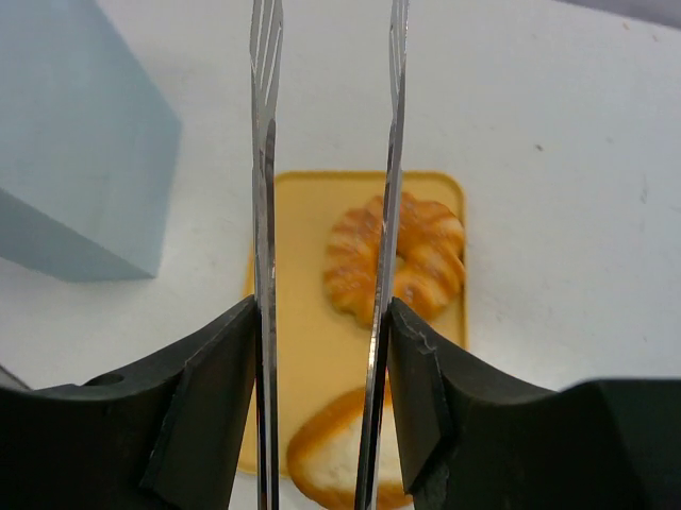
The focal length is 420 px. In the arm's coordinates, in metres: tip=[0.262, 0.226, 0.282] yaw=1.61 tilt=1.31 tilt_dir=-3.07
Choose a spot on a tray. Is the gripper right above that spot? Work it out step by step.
Tray: pixel (322, 345)
Going straight down, the gripper lands at: (374, 392)
Error right in the image ≈ -0.048 m
Error up in the image ≈ 0.044 m
Image right, in the arm's axes = (cos(yaw), sin(yaw)) = (cos(1.61), sin(1.61)) = (-0.039, 0.999)
Image up, in the arm's axes = (-sin(yaw), cos(yaw)) = (-0.999, -0.039)
Move = error right × image right + error up × image up = -0.048 × (-0.039, 0.999) + 0.044 × (-0.999, -0.039) = (-0.042, -0.050) m
New position = tip + move = (0.262, 0.226) + (-0.042, -0.050) = (0.220, 0.176) m
Length of the move = √((-0.042)² + (-0.050)²) = 0.065 m
Lined up (within 0.02 m)? 0.065 ≥ 0.02, so no
